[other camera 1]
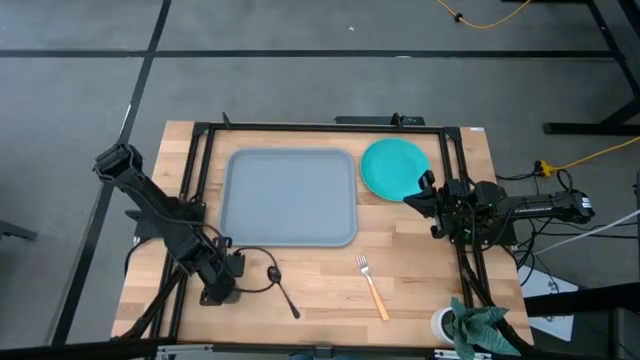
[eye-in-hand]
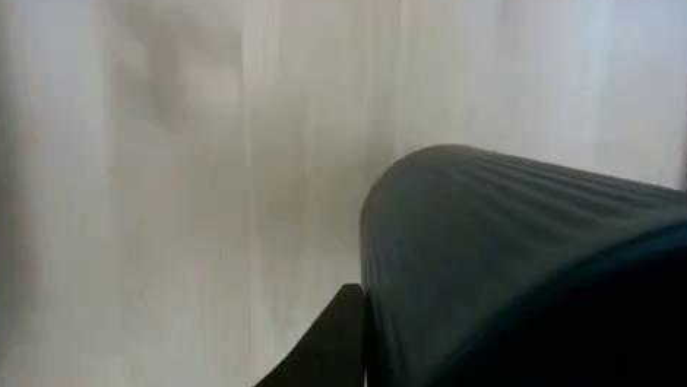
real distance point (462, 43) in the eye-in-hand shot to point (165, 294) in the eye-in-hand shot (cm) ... 14.7
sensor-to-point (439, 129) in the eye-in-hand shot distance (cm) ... 18.8
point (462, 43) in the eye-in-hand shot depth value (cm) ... 18.6
